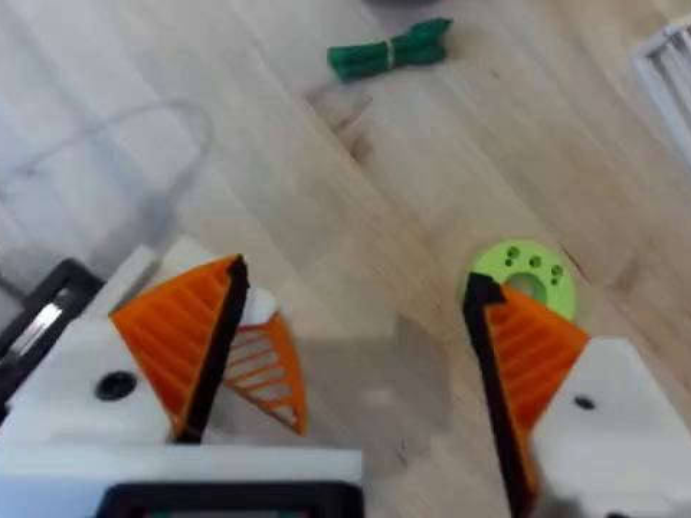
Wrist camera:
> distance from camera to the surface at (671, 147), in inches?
It's 18.3in away.
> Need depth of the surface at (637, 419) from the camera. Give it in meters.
I'd say 0.123m.
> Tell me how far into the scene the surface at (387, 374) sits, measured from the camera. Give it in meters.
Its depth is about 0.403m.
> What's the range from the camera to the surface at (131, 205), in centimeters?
Approximately 39.7cm.
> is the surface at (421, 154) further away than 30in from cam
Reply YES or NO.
NO
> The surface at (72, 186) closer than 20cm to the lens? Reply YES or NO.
NO
